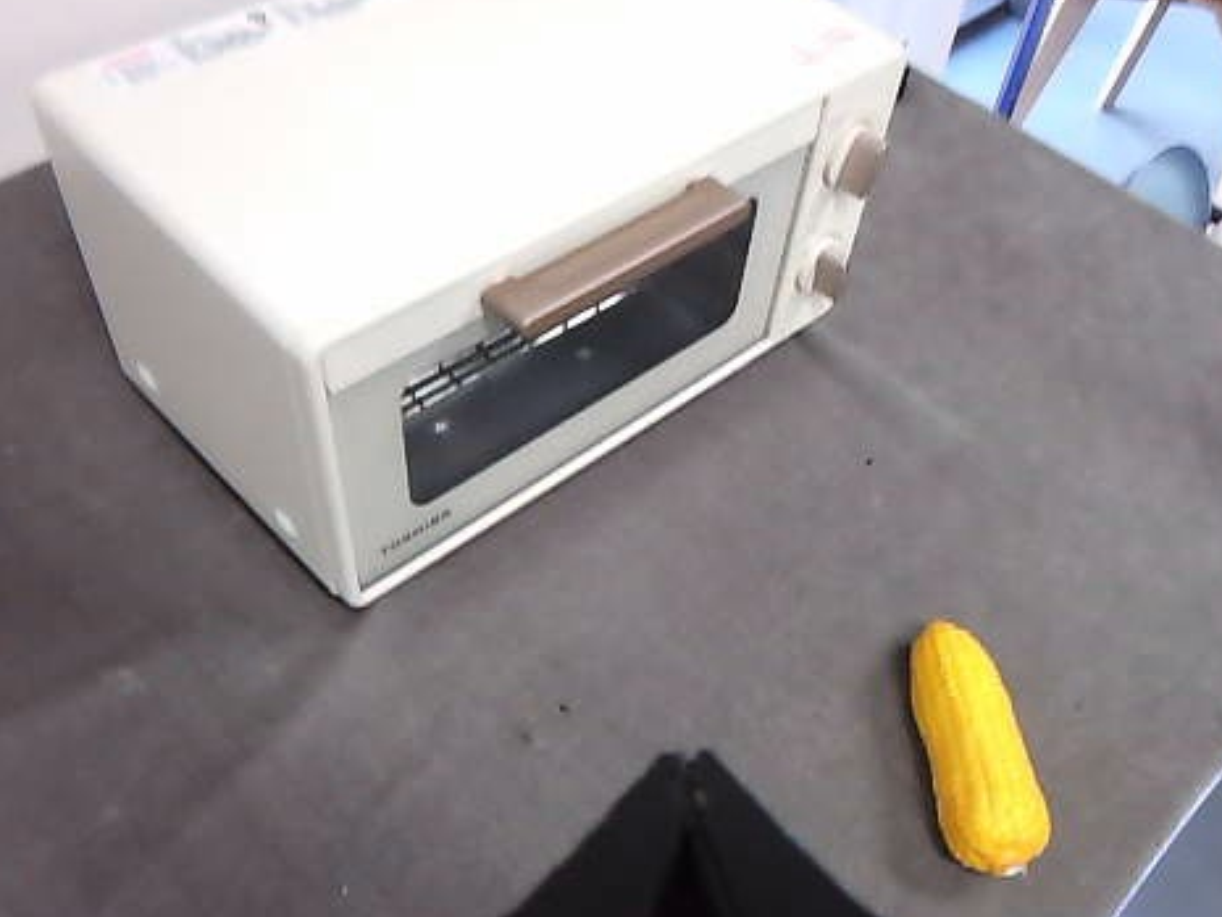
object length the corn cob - 5.2 inches.
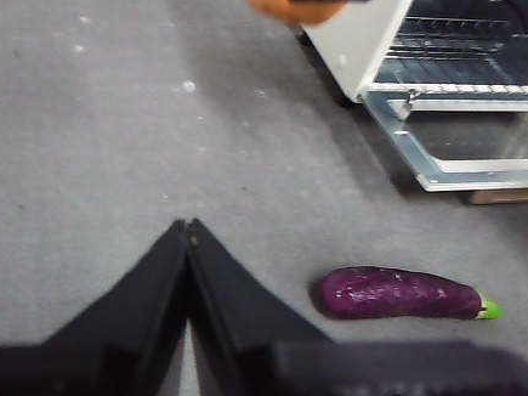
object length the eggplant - 5.7 inches.
